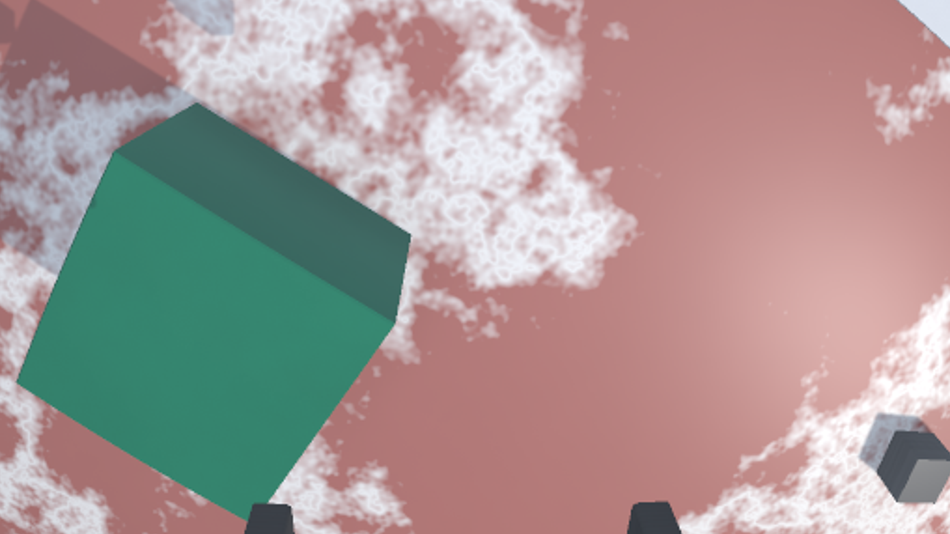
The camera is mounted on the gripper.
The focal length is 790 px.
The cube at (x=915, y=467) sits on which side of the fingers, left or right?
(A) right
(B) left
A
how far do I still have to push forward to be even with the cube at (x=915, y=467)
(A) 0.139m
(B) 0.071m
(C) 0.275m
A
Shift the hand to face the box at (x=215, y=309): how much over and up or down?
(A) 0.078m to the left, 0.013m up
(B) 0.078m to the right, 0.013m up
A
